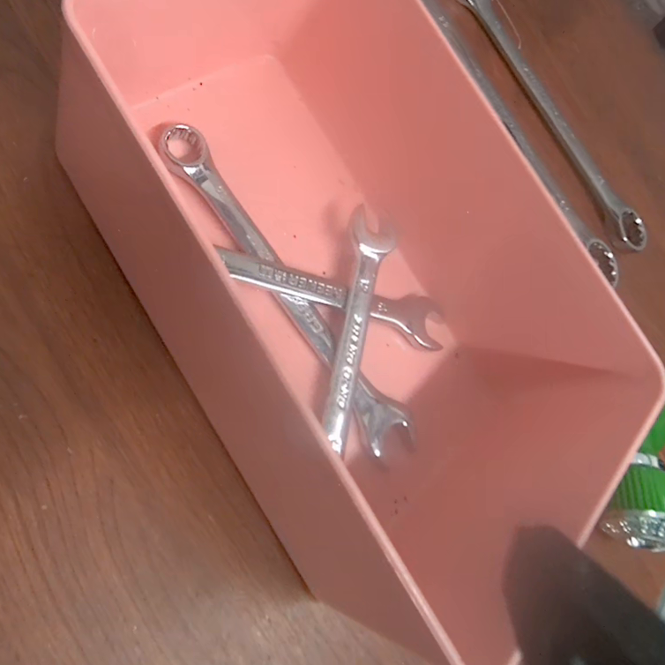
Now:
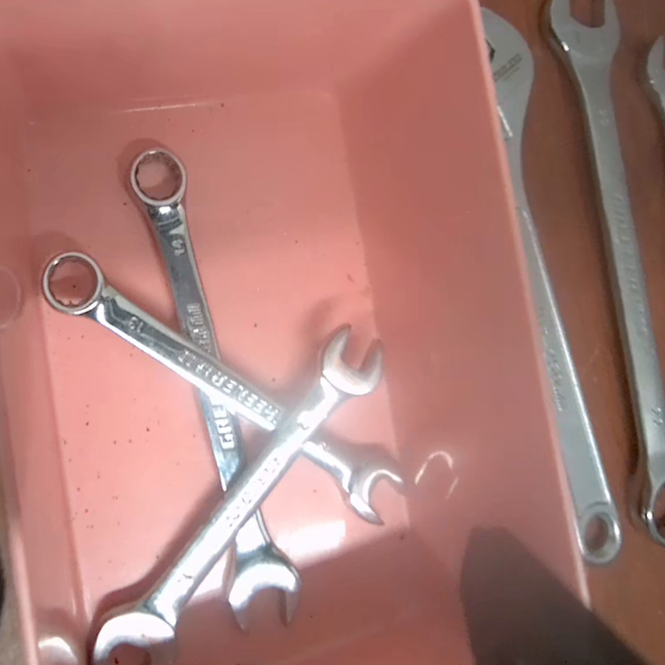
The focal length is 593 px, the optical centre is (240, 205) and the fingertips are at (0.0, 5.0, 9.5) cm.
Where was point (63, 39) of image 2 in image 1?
[115, 29]
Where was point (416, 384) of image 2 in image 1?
[420, 237]
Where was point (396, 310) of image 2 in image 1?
[384, 191]
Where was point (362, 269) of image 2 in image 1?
[346, 173]
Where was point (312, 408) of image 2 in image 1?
[365, 275]
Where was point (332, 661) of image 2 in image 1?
[460, 456]
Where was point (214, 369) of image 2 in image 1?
[286, 274]
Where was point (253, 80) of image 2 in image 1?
[222, 53]
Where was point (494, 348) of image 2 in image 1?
[482, 178]
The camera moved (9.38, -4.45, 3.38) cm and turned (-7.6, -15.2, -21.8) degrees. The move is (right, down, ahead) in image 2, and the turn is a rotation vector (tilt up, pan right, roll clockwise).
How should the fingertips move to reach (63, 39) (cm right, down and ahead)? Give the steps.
Match in image 1: (115, 29)
Lens distortion: small
With the camera's turn undone = (115, 29) rotated by (7.6, 15.2, 21.8) degrees = (361, -64)
Disparity in x = 361 - 63 = 298 px
Pixels from centre = 361 - 240 = 121 px
Depth = (focal length · move right - pixels from centre · move ahead) / disparity = (593 · 9.38 - 121 · 3.38) / 298 = (5562.34 - 408.98) / 298 = 5153.36 / 298 = 17.3 cm
Right of the camera ≈ -5.2 cm
Down from the camera ≈ -4.5 cm
From the fingertips = (right, down, depth) - fingertips = (-5.2, -4.5, 17.3) - (0.0, 5.0, 9.5) = (-5.2, -9.5, 7.8) cm
Between the fingers? no
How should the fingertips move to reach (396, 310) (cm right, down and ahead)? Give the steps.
Match in image 1: (384, 191)
Lens distortion: small
With the camera's turn undone = (384, 191) rotated by (7.6, 15.2, 21.8) degrees = (574, 201)
Disparity in x = 574 - 396 = 178 px
Pixels from centre = 574 - 240 = 334 px
Depth = (focal length · move right - pixels from centre · move ahead) / disparity = (593 · 9.38 - 334 · 3.38) / 178 = (5562.34 - 1128.92) / 178 = 4433.42 / 178 = 24.9 cm
Right of the camera ≈ 6.5 cm
Down from the camera ≈ 4.1 cm
From the fingertips = (right, down, depth) - fingertips = (6.5, 4.1, 24.9) - (0.0, 5.0, 9.5) = (6.5, -0.9, 15.4) cm
Between the fingers? no
